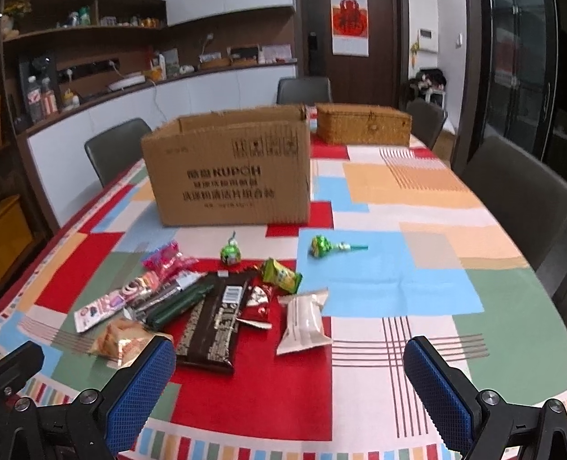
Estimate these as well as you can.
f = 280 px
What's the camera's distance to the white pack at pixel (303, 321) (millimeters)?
232 millimeters
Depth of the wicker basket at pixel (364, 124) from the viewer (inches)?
26.8 inches
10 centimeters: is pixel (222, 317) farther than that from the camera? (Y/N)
Y
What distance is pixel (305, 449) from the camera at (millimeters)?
156 millimeters
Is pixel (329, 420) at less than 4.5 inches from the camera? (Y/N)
N
